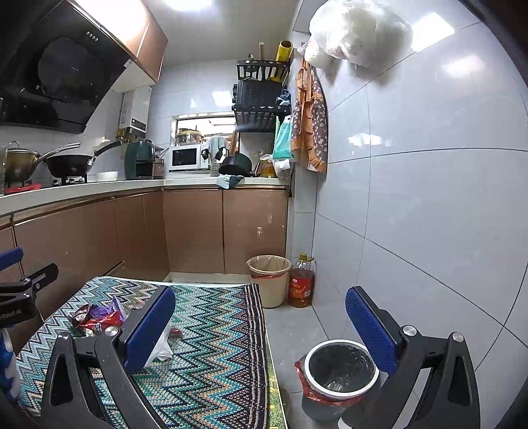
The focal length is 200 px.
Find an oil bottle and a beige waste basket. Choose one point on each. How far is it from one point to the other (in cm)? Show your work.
Oil bottle: at (302, 280), depth ≈ 122.4 cm
Beige waste basket: at (269, 277), depth ≈ 117.3 cm
Offset across the image ≈ 21.2 cm
Depth offset = 122.4 - 117.3 = 5.1 cm
Straight-line distance = √(offset across the image² + depth offset²) = √(21.2² + 5.1²) = 21.8 cm
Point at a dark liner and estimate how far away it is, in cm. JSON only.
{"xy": [340, 370], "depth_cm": 59.2}
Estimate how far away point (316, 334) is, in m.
1.001
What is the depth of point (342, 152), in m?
0.843
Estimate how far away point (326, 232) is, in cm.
109.1
